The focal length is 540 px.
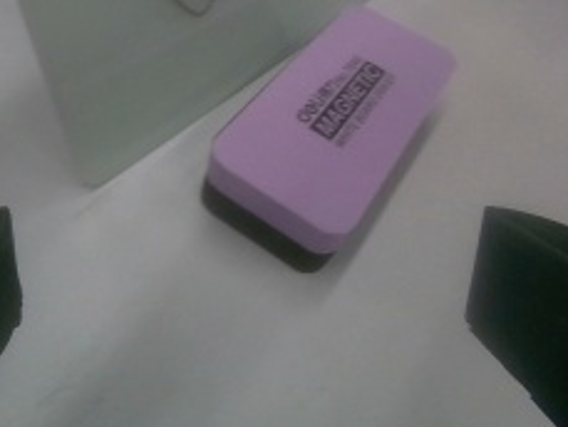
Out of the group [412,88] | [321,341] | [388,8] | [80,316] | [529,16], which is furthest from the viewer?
[529,16]

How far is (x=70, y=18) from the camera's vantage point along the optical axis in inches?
5.58

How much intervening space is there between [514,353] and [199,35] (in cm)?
14.3

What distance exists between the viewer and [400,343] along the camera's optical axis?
18.0 cm

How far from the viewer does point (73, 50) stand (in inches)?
5.76

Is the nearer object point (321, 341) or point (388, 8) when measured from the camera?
point (321, 341)

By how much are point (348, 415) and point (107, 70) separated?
0.412ft

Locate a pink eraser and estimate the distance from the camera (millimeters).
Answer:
[338, 130], 184 millimeters

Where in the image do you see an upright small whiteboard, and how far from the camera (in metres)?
[209, 13], 0.187 metres

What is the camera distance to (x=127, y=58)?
0.164 m

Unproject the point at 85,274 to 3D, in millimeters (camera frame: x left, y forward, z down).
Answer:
(61, 159, 19)

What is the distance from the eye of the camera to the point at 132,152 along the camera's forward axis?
18.3 centimetres

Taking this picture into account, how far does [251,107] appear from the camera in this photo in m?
0.178

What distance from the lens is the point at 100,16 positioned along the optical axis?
15.0 cm

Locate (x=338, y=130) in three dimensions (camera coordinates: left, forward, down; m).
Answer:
(-0.017, 0.184, -0.028)

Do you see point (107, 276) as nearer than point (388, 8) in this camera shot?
Yes

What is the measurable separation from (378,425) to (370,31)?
14.4cm

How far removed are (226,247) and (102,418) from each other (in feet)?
0.217

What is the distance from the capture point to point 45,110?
0.186 meters
